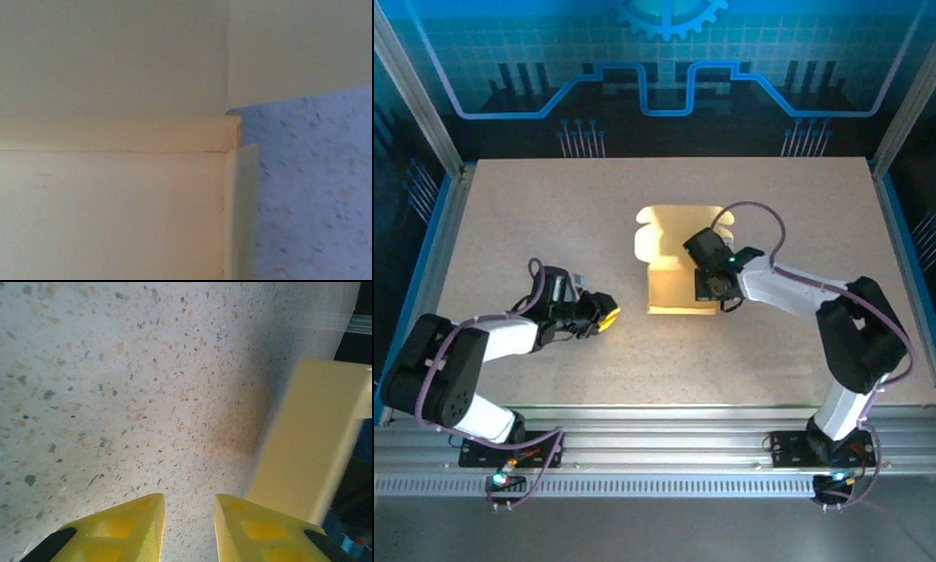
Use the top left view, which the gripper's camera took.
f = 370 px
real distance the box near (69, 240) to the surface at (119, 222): 18 mm
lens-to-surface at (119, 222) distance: 124 mm
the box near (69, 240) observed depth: 125 mm
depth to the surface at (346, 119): 139 mm
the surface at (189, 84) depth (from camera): 130 mm
